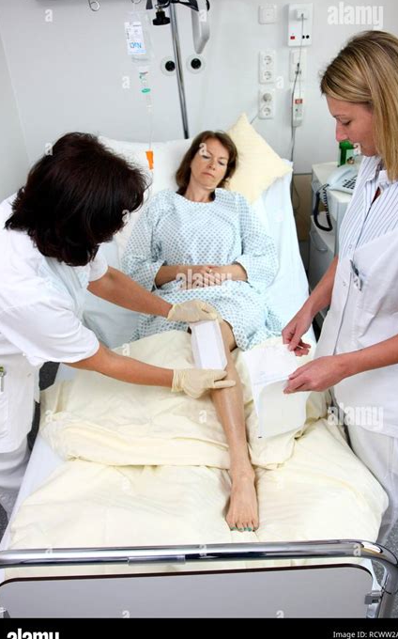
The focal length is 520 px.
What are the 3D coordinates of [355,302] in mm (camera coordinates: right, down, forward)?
(406, -45, 1354)

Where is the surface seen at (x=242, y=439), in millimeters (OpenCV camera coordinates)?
(128, 351, 1543)

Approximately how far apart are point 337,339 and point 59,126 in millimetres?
2261

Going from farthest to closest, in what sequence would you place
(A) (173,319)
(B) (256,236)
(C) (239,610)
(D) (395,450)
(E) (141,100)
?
(E) (141,100)
(B) (256,236)
(A) (173,319)
(D) (395,450)
(C) (239,610)

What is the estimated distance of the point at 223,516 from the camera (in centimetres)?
139

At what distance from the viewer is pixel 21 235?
1.31 m

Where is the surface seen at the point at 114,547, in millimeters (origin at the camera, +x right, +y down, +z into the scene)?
(-165, 448, 1043)

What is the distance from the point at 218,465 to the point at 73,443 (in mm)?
420

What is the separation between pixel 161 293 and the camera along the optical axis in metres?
2.19

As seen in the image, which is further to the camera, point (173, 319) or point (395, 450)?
point (173, 319)

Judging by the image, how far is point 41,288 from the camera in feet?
4.26

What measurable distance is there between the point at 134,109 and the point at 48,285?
1.96 meters

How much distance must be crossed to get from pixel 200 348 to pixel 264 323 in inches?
17.6

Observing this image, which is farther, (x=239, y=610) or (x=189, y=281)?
(x=189, y=281)

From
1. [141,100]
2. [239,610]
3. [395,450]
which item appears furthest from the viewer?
[141,100]

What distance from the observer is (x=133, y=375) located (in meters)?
1.53

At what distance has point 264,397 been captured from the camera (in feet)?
4.57

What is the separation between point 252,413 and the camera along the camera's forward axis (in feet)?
5.41

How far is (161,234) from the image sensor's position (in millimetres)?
2368

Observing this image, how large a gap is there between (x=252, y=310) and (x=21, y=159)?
1.83m

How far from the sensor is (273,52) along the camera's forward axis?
2.74 meters

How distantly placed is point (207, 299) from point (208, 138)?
0.88m

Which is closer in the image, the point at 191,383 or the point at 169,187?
the point at 191,383
